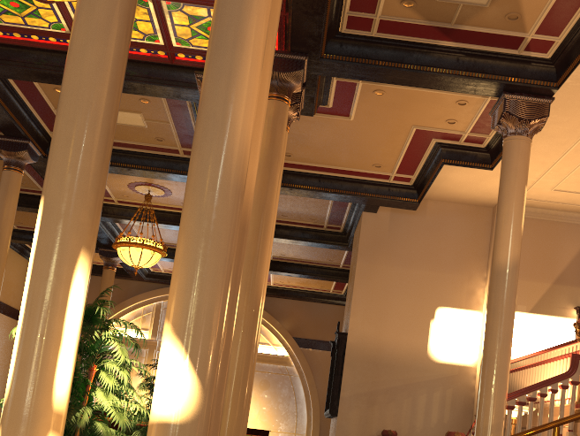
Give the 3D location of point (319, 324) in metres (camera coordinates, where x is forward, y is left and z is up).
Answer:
(26.27, -1.07, -3.65)

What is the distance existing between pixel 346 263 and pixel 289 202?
5219 millimetres

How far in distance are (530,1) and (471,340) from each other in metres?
7.89

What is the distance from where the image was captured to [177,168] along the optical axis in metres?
14.9

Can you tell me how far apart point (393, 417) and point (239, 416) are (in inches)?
257

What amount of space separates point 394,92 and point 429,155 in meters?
2.28

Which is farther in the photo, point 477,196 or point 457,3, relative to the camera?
point 477,196

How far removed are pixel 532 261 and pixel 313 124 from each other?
5.68 metres

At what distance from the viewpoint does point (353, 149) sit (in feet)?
44.0

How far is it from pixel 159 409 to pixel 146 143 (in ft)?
35.0

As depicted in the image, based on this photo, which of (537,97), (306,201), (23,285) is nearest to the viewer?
(537,97)

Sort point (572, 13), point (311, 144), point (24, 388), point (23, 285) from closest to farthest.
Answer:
point (24, 388) → point (572, 13) → point (311, 144) → point (23, 285)

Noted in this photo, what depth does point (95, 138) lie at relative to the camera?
460cm

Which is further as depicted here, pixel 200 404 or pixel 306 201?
pixel 306 201

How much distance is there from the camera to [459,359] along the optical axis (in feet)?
48.9

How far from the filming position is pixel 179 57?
36.1 ft

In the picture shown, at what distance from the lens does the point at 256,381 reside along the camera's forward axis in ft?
84.0

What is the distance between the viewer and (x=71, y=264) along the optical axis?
4.38 meters

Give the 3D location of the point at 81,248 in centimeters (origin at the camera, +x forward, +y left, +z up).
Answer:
(444, 119, -18)

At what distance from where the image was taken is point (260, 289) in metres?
9.25

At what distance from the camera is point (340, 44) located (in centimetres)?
995

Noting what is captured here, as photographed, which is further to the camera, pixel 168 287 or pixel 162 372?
pixel 168 287

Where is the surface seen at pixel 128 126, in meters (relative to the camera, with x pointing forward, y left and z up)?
(13.70, 2.81, 1.55)
